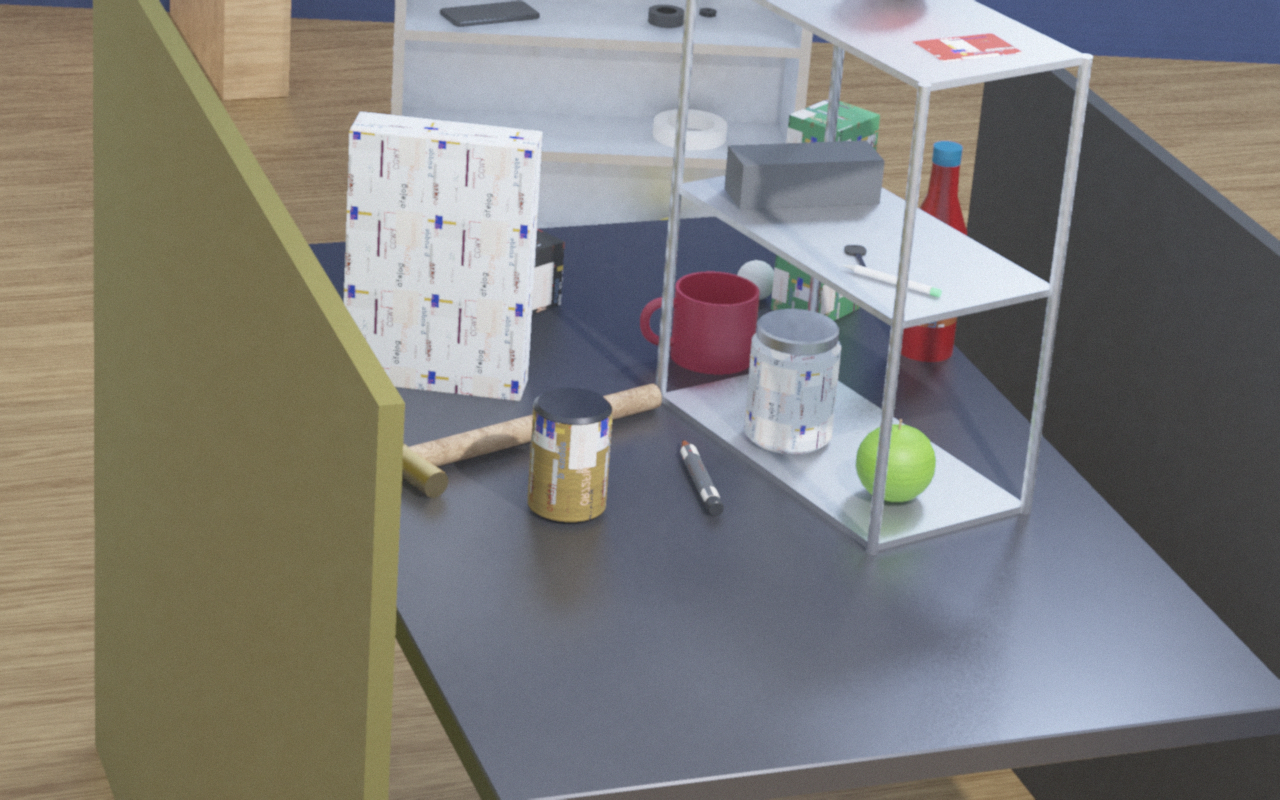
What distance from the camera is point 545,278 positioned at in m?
3.516

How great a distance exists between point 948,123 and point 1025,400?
2141 mm

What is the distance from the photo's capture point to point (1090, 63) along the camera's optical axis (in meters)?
2.983

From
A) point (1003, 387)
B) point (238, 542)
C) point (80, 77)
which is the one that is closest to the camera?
point (238, 542)

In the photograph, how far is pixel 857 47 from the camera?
9.721 ft

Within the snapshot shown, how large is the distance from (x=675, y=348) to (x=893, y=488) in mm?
385

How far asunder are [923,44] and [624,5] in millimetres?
2223

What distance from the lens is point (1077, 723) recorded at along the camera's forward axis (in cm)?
283.2

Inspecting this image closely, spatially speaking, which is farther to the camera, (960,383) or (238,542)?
(960,383)

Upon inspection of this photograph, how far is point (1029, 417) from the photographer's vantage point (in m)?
3.814

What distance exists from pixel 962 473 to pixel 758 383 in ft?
0.715

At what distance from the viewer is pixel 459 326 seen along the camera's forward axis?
3.300 meters

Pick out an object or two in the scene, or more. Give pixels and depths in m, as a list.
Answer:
- can (569,455): 3.061 m
- key (856,252): 3.118 m

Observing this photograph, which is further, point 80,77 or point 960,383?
point 80,77

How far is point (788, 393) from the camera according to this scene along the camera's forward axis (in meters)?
3.210

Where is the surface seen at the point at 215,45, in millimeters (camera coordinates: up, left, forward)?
(618, 740, 5773)

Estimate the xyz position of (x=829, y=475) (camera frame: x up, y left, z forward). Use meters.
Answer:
(-0.073, -0.184, 3.209)

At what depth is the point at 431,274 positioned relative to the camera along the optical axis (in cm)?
327.9
